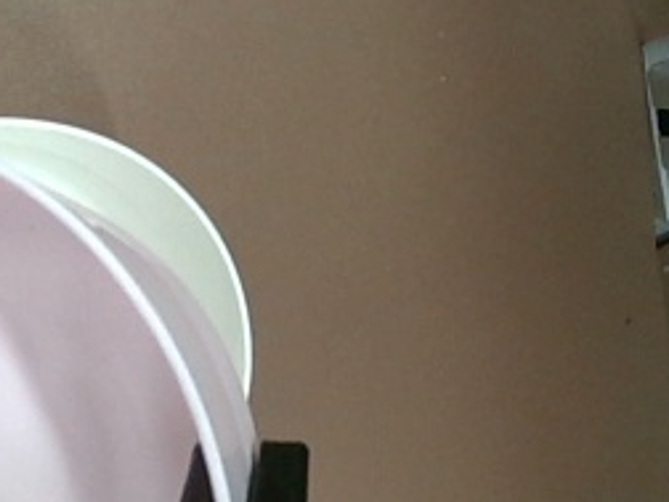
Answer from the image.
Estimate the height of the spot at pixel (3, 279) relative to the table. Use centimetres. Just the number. 8.0
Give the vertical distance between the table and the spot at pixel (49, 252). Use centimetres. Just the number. 8.8
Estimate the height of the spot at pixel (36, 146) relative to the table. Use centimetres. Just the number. 4.3
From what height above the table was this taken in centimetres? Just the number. 27.1
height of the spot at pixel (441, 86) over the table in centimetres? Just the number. 0.0
